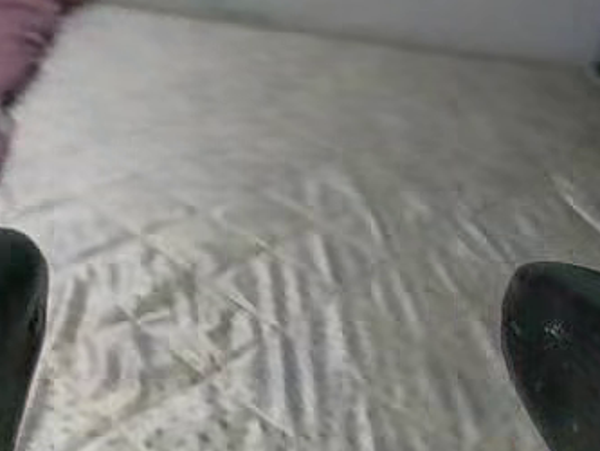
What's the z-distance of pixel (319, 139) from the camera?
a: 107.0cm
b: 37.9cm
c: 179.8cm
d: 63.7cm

a: 107.0cm

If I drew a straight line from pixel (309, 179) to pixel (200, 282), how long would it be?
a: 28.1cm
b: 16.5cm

a: 28.1cm

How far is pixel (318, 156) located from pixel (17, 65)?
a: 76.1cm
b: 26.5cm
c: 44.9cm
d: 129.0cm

c: 44.9cm

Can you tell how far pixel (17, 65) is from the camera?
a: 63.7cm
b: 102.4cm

b: 102.4cm

